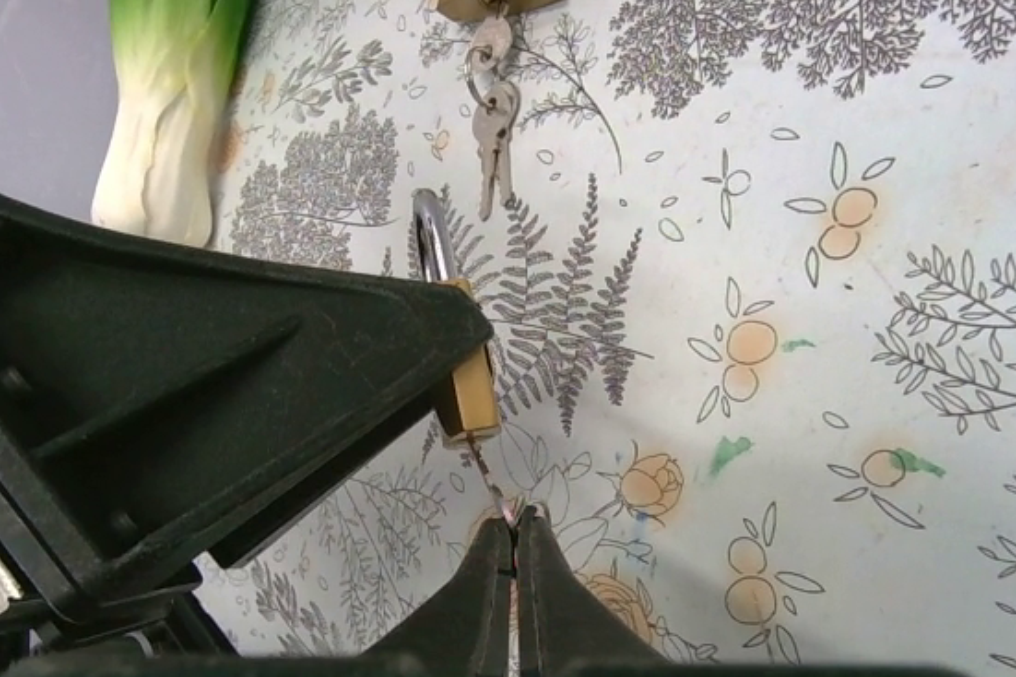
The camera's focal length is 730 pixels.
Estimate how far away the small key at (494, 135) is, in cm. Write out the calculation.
Actual size ≈ 4.3 cm
Edges: (490, 209), (498, 82)
Size in the image = √((498 − 490)² + (209 − 82)²) = 127 px
Distance from the camera = focal length × actual size ÷ size in the image = 730 × 4.3 ÷ 127 = 24.7 cm
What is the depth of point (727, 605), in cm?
17.1
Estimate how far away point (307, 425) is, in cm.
13.0
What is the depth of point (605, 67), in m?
0.216
